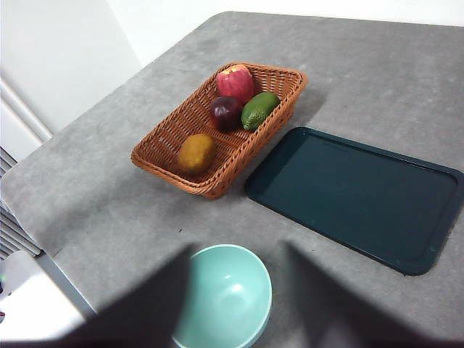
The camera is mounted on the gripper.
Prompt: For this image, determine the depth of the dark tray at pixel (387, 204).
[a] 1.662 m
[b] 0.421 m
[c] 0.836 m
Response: b

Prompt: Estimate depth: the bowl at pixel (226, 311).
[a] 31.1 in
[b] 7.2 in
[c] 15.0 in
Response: c

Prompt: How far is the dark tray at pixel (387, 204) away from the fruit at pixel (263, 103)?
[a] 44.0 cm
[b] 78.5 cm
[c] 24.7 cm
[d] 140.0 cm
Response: c

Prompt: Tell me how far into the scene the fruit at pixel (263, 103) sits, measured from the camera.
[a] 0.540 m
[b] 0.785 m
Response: a

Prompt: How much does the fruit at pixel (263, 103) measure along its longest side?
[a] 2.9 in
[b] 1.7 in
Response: a

